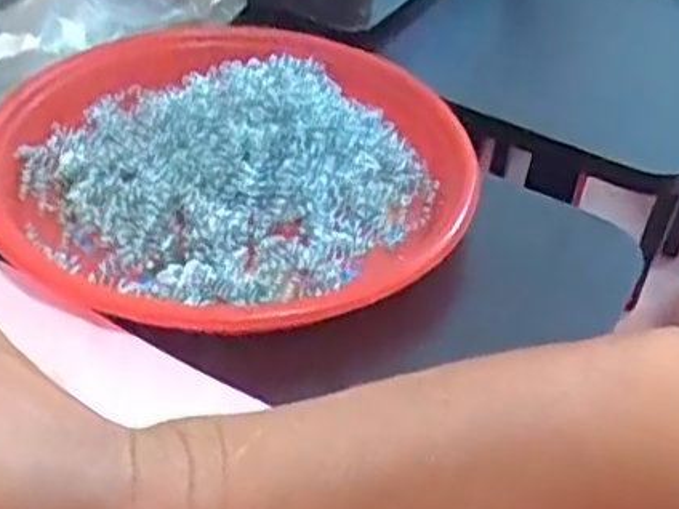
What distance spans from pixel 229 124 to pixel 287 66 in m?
0.04

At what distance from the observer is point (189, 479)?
9.56 inches

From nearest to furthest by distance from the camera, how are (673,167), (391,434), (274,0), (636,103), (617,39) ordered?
(391,434), (274,0), (617,39), (636,103), (673,167)

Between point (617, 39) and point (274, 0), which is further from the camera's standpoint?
point (617, 39)

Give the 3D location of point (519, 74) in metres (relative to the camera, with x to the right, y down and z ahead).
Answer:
(0.208, -0.208, 1.046)

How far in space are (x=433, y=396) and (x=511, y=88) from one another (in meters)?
0.86

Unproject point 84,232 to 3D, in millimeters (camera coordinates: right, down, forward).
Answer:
(-118, -10, 417)

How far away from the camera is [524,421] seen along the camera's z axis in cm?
27.8

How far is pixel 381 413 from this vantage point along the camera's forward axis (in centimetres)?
27.6

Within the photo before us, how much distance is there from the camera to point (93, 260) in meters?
0.41

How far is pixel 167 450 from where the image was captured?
0.25 m

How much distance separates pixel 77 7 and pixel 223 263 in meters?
0.23

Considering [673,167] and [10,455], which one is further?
[673,167]

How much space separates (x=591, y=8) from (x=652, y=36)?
61mm

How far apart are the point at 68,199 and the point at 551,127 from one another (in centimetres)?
82.3

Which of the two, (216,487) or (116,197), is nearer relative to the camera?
(216,487)

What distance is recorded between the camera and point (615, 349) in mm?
299

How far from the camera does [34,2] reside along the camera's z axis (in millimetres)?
520

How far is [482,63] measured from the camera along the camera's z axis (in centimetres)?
105.2

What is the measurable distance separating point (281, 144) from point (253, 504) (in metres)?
0.23

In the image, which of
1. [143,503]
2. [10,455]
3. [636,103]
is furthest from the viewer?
[636,103]

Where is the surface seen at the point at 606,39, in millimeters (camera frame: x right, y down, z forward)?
(259, -209, 878)

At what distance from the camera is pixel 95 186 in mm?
431
